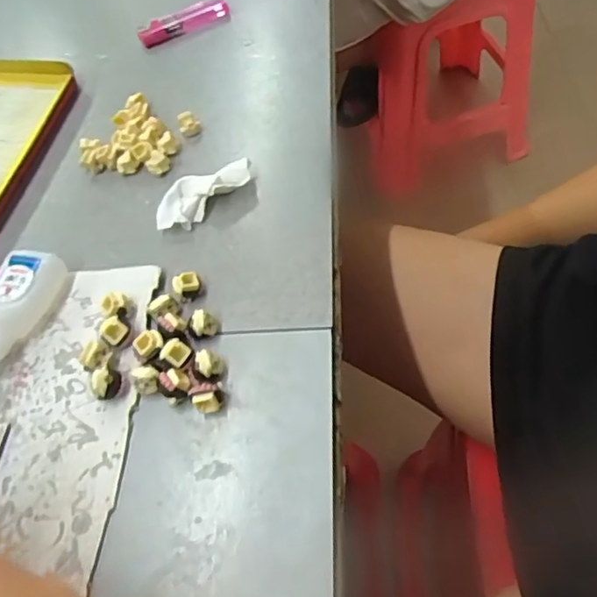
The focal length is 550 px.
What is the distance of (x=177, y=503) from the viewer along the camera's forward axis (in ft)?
0.89

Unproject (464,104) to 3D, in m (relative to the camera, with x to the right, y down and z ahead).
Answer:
(0.466, -0.544, 1.467)

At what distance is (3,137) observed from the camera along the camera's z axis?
16.66 inches

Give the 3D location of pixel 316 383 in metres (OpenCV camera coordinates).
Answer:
(0.010, 0.044, 0.293)

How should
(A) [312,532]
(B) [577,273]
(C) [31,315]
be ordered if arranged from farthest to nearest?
(B) [577,273], (C) [31,315], (A) [312,532]

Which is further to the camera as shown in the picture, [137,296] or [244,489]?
[137,296]

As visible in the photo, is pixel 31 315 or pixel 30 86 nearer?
pixel 31 315

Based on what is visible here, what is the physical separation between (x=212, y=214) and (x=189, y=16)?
0.22 metres

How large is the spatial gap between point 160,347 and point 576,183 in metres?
0.37

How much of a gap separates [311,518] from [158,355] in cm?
11.4

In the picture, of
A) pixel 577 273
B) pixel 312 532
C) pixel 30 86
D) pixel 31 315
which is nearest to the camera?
pixel 312 532

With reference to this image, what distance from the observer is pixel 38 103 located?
0.43 meters

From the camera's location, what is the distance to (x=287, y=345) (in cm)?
30.3

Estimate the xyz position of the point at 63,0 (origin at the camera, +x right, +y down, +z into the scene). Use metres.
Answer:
(-0.349, -0.446, 0.794)

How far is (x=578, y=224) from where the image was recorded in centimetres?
44.1

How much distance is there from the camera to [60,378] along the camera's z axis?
310 mm

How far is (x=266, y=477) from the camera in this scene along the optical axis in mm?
273

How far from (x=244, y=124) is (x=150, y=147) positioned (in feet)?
0.23

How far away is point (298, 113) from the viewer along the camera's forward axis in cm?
39.2

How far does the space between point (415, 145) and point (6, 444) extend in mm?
1166

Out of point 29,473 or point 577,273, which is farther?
point 577,273

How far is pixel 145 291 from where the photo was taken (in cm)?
32.6

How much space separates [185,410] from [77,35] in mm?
797
